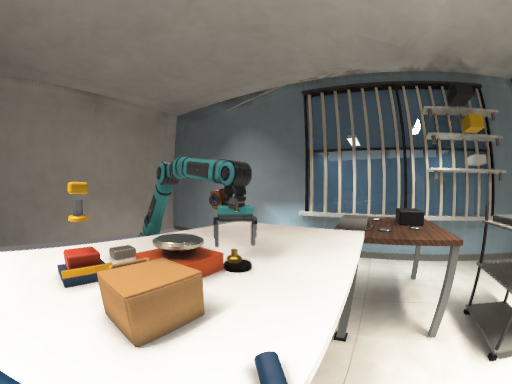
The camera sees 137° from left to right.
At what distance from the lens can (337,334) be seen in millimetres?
1176

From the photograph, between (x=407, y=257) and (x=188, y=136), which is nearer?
(x=407, y=257)

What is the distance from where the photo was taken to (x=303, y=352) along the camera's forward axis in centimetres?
25.3

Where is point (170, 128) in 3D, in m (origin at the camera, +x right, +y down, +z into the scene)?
(-2.261, -1.679, 5.195)

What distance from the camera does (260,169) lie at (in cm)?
399.0

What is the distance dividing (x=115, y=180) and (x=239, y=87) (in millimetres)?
3259

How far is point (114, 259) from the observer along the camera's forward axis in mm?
593

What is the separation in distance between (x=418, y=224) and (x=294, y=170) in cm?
238.1

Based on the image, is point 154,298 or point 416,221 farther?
point 416,221

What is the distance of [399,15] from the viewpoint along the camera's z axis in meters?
1.45

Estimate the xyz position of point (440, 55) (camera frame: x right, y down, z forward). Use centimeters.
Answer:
(269.8, -199.6, 183.4)

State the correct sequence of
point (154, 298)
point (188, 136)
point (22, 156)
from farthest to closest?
point (188, 136)
point (22, 156)
point (154, 298)

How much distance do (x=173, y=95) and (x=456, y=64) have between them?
17.601 feet

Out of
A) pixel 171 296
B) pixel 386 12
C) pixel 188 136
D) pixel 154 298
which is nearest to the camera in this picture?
pixel 154 298

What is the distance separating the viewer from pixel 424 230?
1.27 meters

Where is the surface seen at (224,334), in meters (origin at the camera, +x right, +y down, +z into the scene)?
(-0.053, 0.239, 0.302)

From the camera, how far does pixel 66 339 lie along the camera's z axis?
186 millimetres

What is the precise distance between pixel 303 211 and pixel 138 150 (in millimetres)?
3873

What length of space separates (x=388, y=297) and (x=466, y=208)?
1.99 metres

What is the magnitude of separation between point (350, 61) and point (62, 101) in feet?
17.20

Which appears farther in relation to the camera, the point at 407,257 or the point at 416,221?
the point at 407,257

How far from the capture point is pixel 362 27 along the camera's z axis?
6.073 feet

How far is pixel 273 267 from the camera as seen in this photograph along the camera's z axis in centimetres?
65.0
